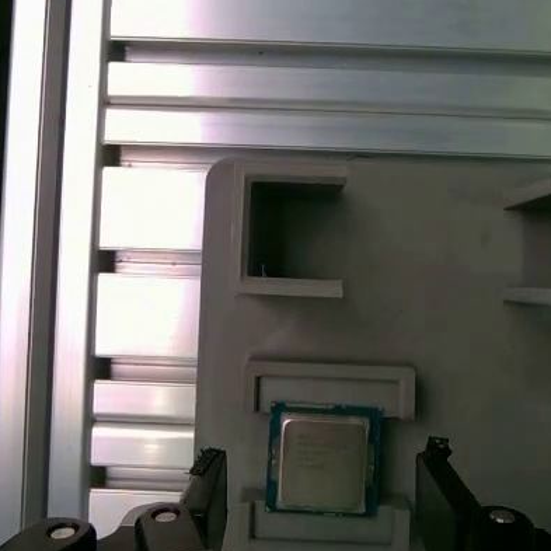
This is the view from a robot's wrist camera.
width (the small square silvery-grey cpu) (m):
0.036
